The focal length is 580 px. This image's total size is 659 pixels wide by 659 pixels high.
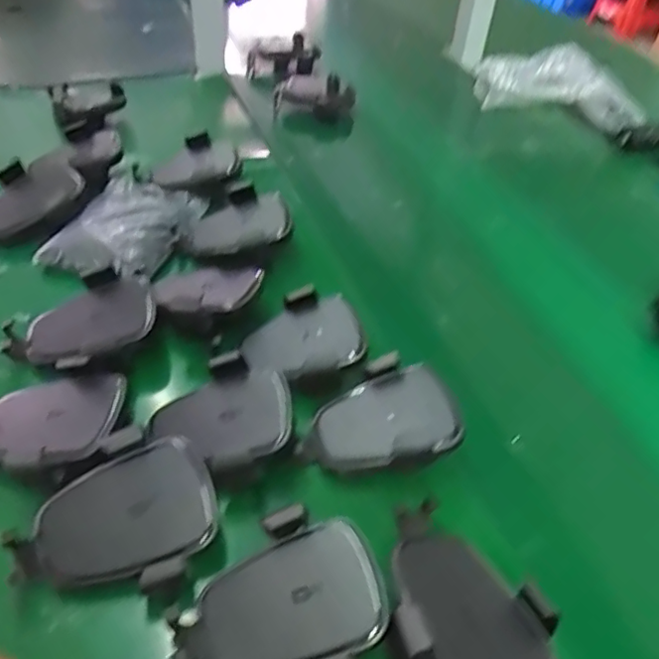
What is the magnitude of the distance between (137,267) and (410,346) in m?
0.26

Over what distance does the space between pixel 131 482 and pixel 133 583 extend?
0.06 m

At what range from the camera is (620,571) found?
1.789ft

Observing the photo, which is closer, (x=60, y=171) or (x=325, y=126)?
(x=60, y=171)

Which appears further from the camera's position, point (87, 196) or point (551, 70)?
point (551, 70)

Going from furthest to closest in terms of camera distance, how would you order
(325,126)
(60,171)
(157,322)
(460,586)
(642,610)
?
(325,126) > (60,171) > (642,610) > (157,322) > (460,586)

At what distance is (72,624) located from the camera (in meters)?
0.33

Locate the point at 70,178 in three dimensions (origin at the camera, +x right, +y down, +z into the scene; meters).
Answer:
(-0.254, -0.149, 0.570)

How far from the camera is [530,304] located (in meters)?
0.56

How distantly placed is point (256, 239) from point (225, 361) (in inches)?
5.97

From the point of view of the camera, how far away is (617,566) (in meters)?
0.55

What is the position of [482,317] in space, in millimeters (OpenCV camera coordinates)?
(149, -12, 565)

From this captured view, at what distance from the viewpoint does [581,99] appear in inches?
33.30

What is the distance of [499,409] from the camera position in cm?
57.9

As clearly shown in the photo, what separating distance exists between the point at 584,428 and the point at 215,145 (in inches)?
19.77

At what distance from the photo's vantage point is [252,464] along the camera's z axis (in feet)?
1.24

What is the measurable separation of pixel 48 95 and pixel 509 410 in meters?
0.71

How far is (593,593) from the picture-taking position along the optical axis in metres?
0.55

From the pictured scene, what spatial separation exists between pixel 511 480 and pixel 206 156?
0.48m

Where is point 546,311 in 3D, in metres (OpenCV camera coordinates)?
(0.211, -0.018, 0.563)

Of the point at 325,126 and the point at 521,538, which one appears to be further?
the point at 325,126

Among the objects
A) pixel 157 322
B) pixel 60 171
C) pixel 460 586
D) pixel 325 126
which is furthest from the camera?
pixel 325 126

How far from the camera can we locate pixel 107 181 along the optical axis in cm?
63.6
